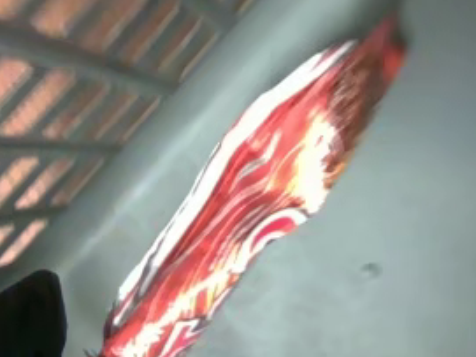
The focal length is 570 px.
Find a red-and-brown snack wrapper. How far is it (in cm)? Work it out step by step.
Position in the image: (158, 310)
Opposite edges: (206, 165), (294, 226)
Size in pixels = √((294 - 206)² + (226 - 165)²) = 107 px
True size ≈ 4.7 cm
Distance = focal length × true size / size in pixels = 570 × 4.7 / 107 = 25.0 cm
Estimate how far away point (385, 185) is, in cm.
24.8
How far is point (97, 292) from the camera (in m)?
0.26
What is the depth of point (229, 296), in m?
0.26
